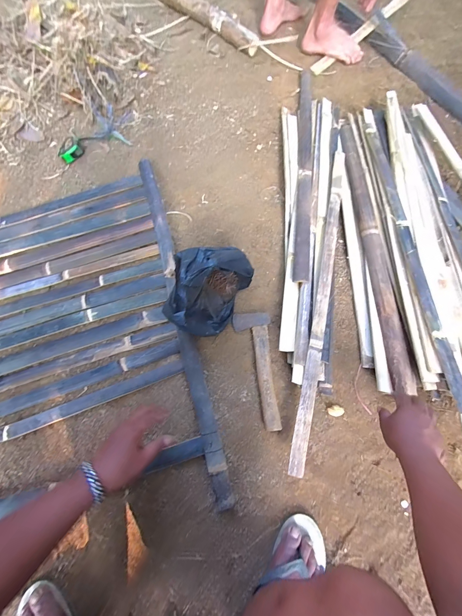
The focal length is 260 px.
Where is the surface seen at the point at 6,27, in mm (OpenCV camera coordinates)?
(-802, -1003, 937)

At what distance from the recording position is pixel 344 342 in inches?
25.93

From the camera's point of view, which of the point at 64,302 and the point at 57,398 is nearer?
the point at 57,398

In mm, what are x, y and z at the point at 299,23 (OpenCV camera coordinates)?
(285, -1195, 1097)

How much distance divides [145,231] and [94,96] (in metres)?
0.546

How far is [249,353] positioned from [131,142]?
816 millimetres

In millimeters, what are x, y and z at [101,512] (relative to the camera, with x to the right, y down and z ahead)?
(-278, 439, 561)

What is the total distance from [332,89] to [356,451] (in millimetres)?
1172

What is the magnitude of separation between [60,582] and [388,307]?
0.920 metres

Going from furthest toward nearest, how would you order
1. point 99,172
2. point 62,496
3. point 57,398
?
point 99,172, point 57,398, point 62,496

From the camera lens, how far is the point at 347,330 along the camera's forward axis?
667 millimetres

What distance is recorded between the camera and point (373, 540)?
1.724 feet

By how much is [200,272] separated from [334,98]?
89.1cm

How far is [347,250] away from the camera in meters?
0.747

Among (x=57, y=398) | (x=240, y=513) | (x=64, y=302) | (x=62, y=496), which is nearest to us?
(x=62, y=496)

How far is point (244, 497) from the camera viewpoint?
0.556 meters

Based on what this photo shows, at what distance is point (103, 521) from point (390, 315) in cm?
79.2

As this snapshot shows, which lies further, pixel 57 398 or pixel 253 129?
pixel 253 129

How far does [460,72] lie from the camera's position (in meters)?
1.048

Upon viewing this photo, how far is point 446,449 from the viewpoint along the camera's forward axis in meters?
0.579

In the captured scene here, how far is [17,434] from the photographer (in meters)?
0.608

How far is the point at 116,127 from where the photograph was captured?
0.903 metres

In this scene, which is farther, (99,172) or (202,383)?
(99,172)
